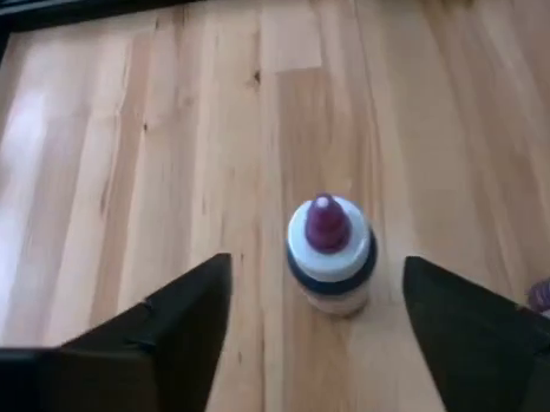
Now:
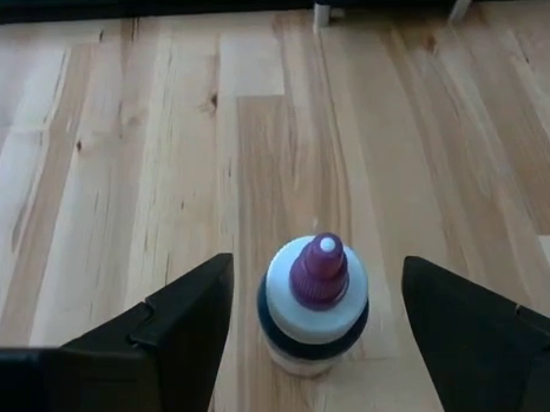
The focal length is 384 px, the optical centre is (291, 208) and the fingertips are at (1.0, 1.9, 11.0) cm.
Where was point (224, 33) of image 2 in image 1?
[264, 10]
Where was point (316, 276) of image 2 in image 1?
[321, 228]
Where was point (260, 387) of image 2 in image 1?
[300, 324]
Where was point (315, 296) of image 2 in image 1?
[324, 244]
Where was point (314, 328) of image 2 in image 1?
[328, 269]
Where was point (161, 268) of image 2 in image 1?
[217, 226]
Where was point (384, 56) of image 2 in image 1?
[419, 16]
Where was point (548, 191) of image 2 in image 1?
out of view
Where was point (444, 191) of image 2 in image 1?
[475, 150]
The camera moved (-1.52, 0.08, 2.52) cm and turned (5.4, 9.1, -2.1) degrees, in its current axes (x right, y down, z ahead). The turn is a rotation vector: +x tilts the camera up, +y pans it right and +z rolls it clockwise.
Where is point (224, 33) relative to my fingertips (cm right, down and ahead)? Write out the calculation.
Same point in image 1: (264, 10)
Lens distortion: small
Without the rotation = (264, 10) rotated by (-5.4, -9.1, 2.1) degrees = (211, 48)
Shift in y = 48 - 33 = 15 px
Pixels from centre = 48 - 208 = -160 px
Depth = (focal length × move down - pixels from centre × move ahead) / shift = (384 × 0.08 - (-160) × 2.52) / 15 = (30.72 - (-403.2)) / 15 = 433.92 / 15 = 28.9 cm
Right of the camera = (x - centre x) × depth / focal length = (224 - 291) × 28.9 / 384 = -5.0 cm
Down from the camera = (y - centre y) × depth / focal length = (33 - 208) × 28.9 / 384 = -13.2 cm
Offset = (right, down, depth) - fingertips = (-5.0, -13.2, 28.9) - (1.0, 1.9, 11.0) = (-6.0, -15.1, 17.9) cm
Would the fingertips close on that exact spot? no
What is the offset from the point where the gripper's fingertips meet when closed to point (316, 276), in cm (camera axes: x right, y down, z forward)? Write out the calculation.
Same point in image 1: (321, 228)
Lens distortion: small
Without the rotation = (321, 228) rotated by (-5.4, -9.1, 2.1) degrees = (258, 265)
Shift in x = 258 - 316 = -58 px
Pixels from centre = 258 - 291 = -33 px
Depth = (focal length × move right - pixels from centre × move ahead) / shift = (384 × (-1.52) - (-33) × 2.52) / (-58) = (-583.68 - (-83.16)) / (-58) = -500.52 / (-58) = 8.6 cm
Right of the camera = (x - centre x) × depth / focal length = (316 - 291) × 8.6 / 384 = 0.6 cm
Down from the camera = (y - centre y) × depth / focal length = (276 - 208) × 8.6 / 384 = 1.5 cm
Offset = (right, down, depth) - fingertips = (0.6, 1.5, 8.6) - (1.0, 1.9, 11.0) = (-0.4, -0.4, -2.4) cm
Would the fingertips close on that exact spot? maybe
